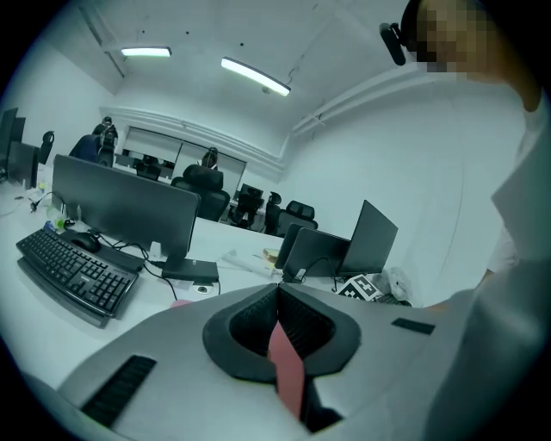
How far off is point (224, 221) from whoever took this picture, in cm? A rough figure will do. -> 312 centimetres.
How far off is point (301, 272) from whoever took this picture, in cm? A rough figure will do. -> 61 centimetres.
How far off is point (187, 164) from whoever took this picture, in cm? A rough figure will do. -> 279 centimetres.
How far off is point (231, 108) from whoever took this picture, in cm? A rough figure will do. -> 240 centimetres.
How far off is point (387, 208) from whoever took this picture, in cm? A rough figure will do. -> 106 centimetres.
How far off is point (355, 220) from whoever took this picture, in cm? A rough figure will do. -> 137 centimetres.
